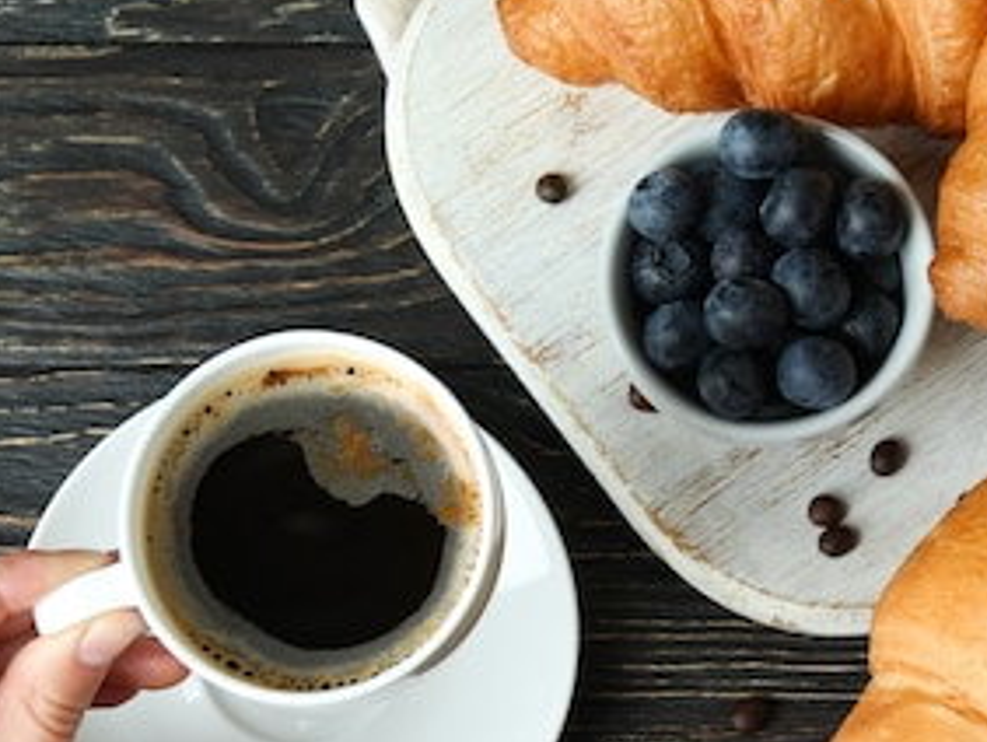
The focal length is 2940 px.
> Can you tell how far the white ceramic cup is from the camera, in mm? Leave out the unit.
684
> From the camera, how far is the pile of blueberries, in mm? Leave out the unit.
693
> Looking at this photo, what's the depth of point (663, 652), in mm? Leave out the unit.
756
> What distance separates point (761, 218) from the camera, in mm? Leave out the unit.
696
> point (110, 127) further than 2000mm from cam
no
